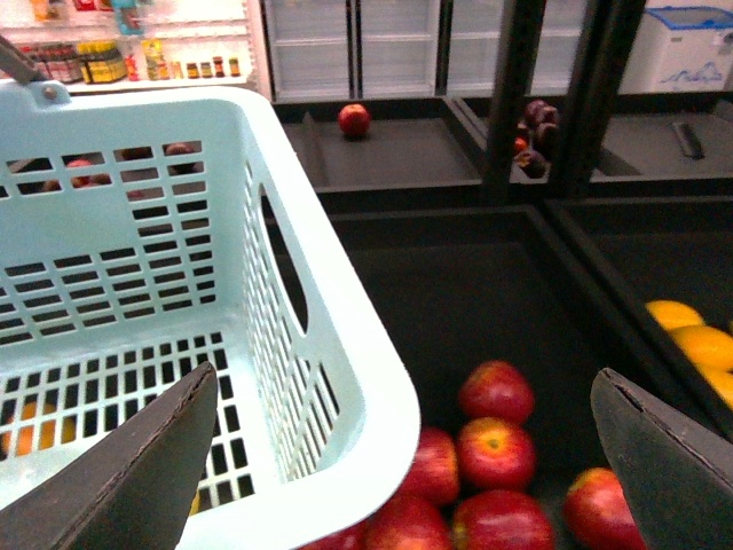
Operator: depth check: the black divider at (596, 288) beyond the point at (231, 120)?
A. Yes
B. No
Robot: A
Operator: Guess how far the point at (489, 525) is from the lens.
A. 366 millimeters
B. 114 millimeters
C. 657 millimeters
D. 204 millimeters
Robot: A
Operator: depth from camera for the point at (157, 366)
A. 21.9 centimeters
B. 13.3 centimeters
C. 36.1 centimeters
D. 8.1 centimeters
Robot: C
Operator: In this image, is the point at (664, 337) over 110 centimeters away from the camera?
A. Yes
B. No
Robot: B
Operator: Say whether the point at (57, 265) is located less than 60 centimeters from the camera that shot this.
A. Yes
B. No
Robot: A
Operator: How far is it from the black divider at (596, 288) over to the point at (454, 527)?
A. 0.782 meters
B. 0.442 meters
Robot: B
